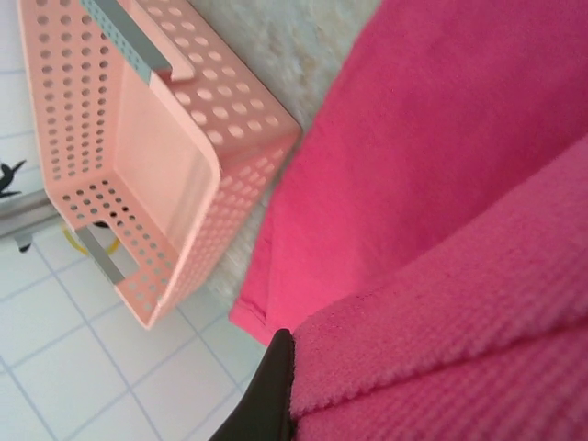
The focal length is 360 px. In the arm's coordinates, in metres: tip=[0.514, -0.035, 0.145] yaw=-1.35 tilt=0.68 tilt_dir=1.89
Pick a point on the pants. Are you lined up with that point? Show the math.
Pants: at (440, 183)
Spot straight below the gripper: (462, 182)
Gap right in the picture ≈ -0.010 m
Gap up in the picture ≈ -0.004 m
Picture right, in the arm's axes = (cos(yaw), sin(yaw)) = (cos(-1.35), sin(-1.35)) = (0.219, -0.976)
Picture up, in the arm's axes = (-sin(yaw), cos(yaw)) = (0.976, 0.219)
Move = gap right × picture right + gap up × picture up = -0.010 × (0.219, -0.976) + (-0.004) × (0.976, 0.219) = (-0.006, 0.009) m
New position = tip + move = (0.514, -0.035) + (-0.006, 0.009) = (0.508, -0.026) m
Length of the move = √((-0.006)² + 0.009²) = 0.011 m
Lined up (within 0.02 m)? 0.011 < 0.02, so yes
